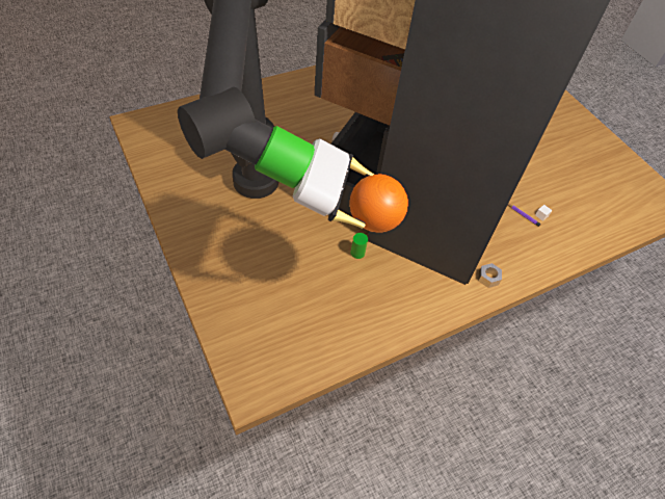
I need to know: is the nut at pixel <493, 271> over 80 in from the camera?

no

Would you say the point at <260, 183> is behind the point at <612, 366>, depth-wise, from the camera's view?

no

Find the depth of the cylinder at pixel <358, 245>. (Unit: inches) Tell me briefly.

40.2 in, roughly.

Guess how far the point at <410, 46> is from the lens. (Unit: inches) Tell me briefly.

Its depth is about 28.7 in.

